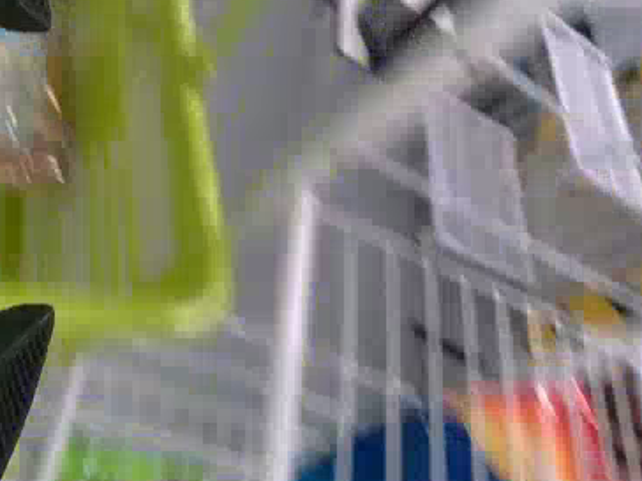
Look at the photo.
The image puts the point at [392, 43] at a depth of 211.7 centimetres.
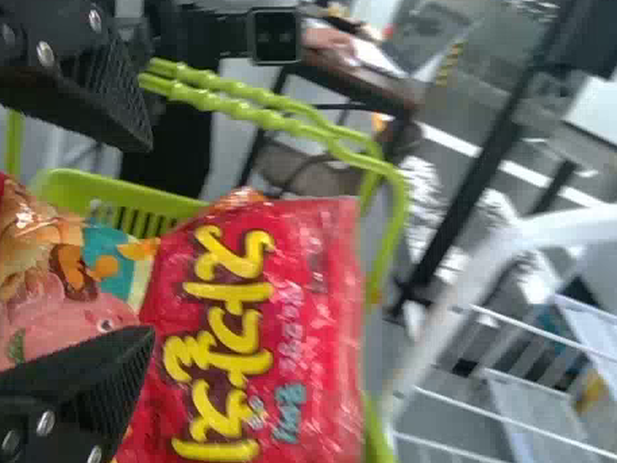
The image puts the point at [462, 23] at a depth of 143.9 centimetres.
